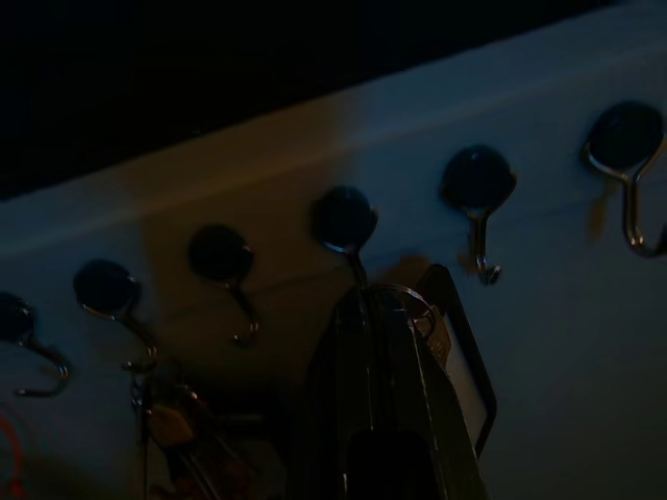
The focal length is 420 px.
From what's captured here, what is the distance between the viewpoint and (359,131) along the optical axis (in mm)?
105

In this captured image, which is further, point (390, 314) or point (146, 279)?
point (146, 279)

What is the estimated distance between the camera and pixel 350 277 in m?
0.12

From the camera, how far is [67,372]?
0.461ft

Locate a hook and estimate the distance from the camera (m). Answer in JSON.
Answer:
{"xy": [349, 223], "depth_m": 0.114}

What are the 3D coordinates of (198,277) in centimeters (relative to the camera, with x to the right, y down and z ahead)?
(-3.7, 0.7, 11.7)

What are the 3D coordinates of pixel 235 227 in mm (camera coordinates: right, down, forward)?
(-26, -7, 114)

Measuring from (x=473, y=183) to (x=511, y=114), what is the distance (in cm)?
1.9

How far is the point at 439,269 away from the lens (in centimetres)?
11.2

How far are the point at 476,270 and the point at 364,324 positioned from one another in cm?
4.9

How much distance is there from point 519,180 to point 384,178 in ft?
0.12

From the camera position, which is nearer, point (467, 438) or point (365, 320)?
point (467, 438)

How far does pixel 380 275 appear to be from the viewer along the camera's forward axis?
0.12m

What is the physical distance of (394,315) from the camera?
91 millimetres

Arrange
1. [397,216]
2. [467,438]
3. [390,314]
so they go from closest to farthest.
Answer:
[467,438]
[390,314]
[397,216]

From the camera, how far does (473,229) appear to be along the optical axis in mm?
118

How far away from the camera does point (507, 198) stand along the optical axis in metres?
0.11

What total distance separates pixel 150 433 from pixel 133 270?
0.166 ft
